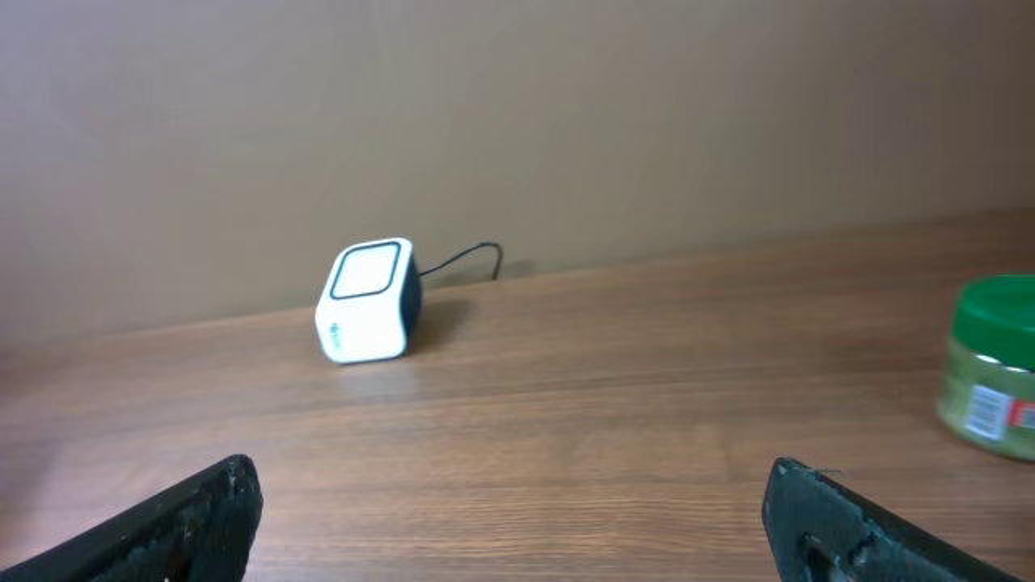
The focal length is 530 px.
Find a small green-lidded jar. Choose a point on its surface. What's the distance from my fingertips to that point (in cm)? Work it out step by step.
Where the fingertips would meet: at (511, 482), depth ≈ 9.5 cm
Small green-lidded jar: at (987, 404), depth ≈ 28.2 cm
Forward = object depth − fingertip depth = 28.2 − 9.5 = 18.7 cm
Right of the fingertips ≈ 25.8 cm
Down from the fingertips ≈ 2.8 cm
Straight-line distance = √(forward² + right² + down²) = √(18.7² + 25.8² + 2.8²) = 32.0 cm
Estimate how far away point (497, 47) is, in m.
0.551
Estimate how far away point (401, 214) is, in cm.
64.8
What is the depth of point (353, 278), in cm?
55.2
